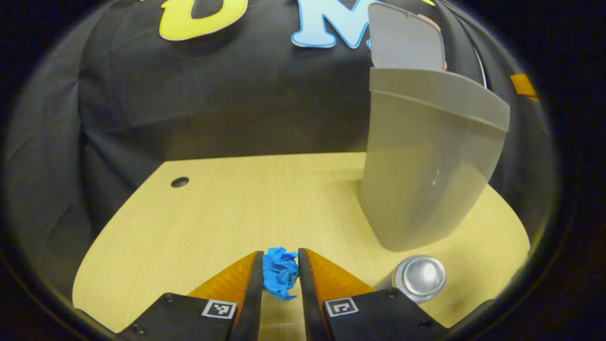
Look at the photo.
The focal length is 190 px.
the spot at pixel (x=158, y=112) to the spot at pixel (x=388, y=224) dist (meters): 0.708
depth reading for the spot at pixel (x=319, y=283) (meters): 0.090
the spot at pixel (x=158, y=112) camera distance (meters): 0.441
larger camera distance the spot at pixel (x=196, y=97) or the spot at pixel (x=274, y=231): spot at pixel (x=196, y=97)
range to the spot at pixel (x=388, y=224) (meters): 0.274
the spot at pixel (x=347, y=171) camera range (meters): 0.515
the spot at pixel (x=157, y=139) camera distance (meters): 0.492
